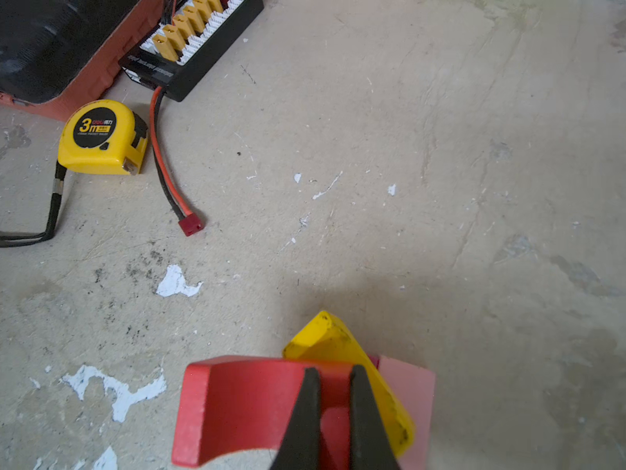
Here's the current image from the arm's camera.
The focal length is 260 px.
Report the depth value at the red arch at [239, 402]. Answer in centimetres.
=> 10.2 cm.
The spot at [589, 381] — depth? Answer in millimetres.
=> 132 mm.
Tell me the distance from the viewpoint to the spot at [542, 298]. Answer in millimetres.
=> 149 mm.
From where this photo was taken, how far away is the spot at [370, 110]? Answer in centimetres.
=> 21.6 cm.
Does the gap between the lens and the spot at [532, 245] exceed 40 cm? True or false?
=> False.
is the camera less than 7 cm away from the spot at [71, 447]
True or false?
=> False.
